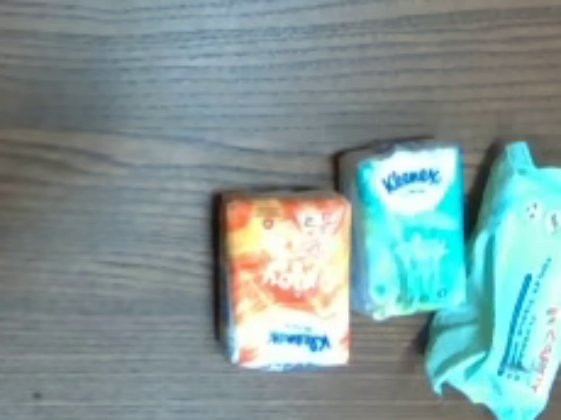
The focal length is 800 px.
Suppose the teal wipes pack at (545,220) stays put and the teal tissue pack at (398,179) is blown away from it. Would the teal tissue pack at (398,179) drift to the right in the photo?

no

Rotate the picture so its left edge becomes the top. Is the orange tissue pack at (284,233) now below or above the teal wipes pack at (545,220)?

above

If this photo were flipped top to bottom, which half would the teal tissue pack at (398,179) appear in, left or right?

right

